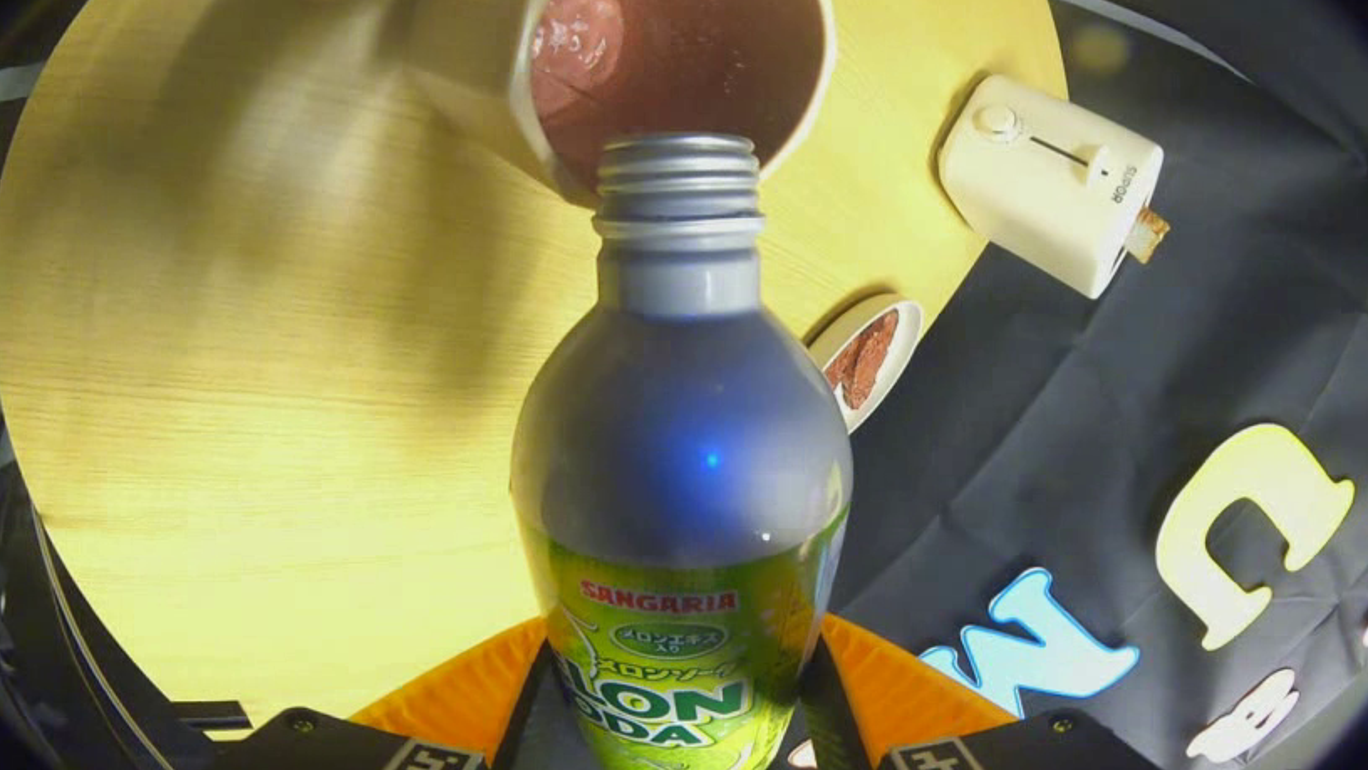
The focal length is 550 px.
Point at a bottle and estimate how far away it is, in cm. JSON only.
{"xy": [681, 437], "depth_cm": 7.9}
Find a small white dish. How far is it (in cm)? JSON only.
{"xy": [867, 311], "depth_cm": 42.5}
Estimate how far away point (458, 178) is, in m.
0.191
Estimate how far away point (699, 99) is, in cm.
15.1
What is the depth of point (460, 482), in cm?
29.0
